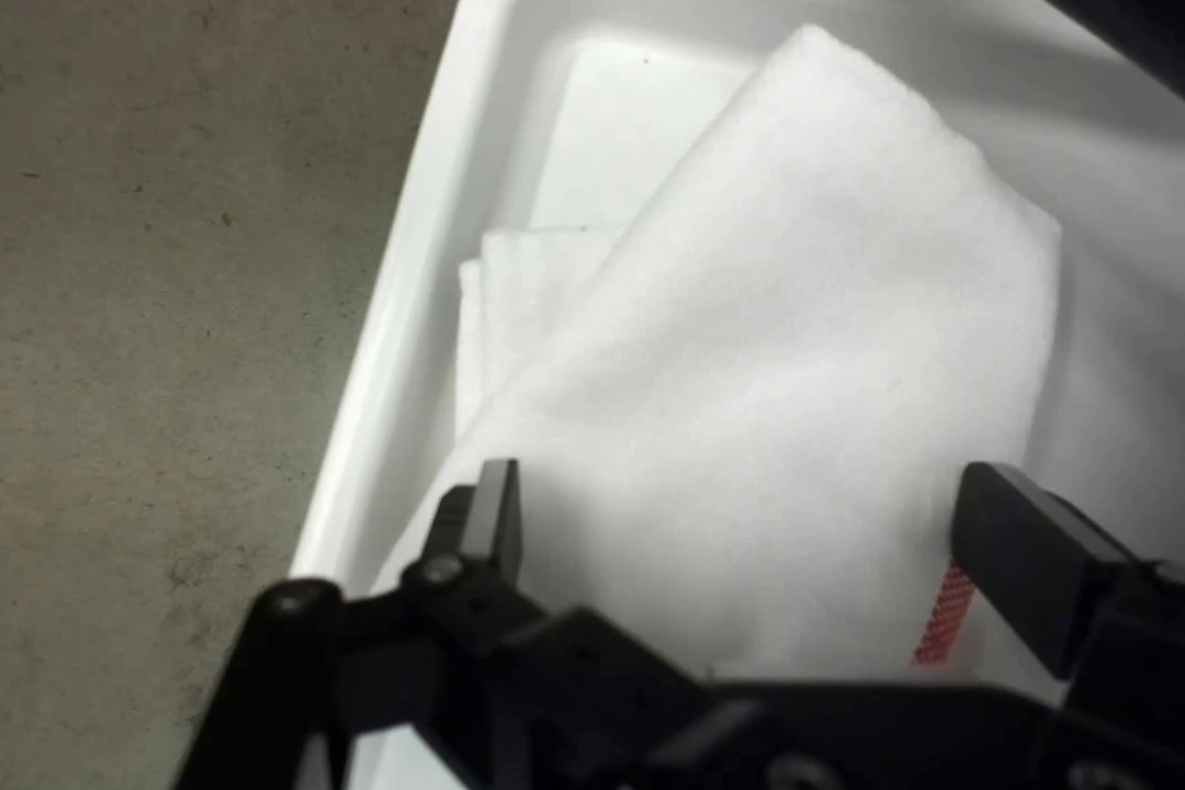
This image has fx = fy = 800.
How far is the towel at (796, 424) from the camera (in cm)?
15.9
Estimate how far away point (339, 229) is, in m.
1.010
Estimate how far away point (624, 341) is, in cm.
15.5
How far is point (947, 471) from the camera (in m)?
0.158
